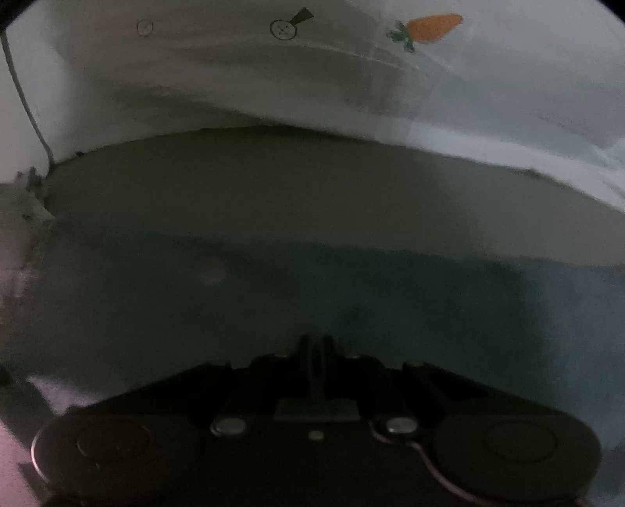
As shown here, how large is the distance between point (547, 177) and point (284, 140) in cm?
32.9

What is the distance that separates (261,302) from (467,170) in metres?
0.244

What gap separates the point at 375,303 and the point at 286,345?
0.055m

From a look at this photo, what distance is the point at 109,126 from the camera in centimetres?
32.7

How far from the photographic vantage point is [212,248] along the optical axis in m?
0.183

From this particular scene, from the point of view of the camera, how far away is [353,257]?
17.8cm

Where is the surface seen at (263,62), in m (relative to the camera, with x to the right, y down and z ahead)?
(-0.060, -0.213, 0.242)

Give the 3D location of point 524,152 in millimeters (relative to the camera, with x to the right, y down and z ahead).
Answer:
(245, -138, 266)

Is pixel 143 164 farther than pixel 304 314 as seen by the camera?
Yes

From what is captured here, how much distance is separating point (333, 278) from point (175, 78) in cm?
31.3

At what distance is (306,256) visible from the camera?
0.585ft

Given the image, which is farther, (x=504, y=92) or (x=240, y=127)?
(x=240, y=127)

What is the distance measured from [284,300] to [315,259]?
1.31 inches

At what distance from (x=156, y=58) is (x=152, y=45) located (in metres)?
0.021

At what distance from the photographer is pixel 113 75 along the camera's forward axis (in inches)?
10.03

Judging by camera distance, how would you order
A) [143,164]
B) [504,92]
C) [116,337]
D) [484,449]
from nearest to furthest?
1. [484,449]
2. [116,337]
3. [504,92]
4. [143,164]

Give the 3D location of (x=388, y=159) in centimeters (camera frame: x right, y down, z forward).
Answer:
(6.8, -10.8, 27.1)

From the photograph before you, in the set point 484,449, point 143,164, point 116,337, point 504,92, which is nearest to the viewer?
point 484,449

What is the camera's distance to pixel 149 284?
0.168m

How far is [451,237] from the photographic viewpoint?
205mm

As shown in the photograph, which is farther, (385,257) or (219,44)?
(219,44)

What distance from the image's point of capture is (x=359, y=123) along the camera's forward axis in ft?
0.928

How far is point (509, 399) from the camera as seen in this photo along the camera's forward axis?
58 millimetres
